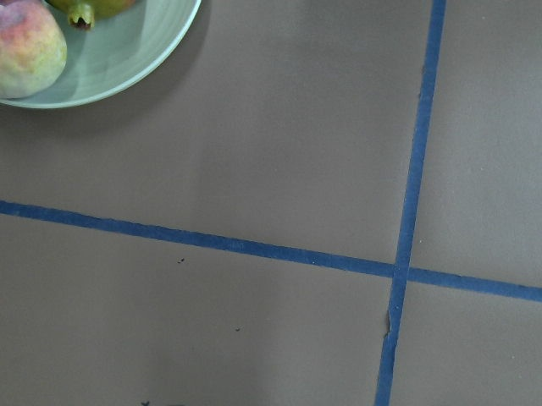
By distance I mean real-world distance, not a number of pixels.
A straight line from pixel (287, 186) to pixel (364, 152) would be 6.3 cm long.
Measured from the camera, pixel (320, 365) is 28.6 cm away.
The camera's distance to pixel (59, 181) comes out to 29.8 cm.
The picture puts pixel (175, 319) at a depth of 29.0 cm.
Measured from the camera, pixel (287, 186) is 29.4 cm away.
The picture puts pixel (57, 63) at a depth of 26.3 cm.
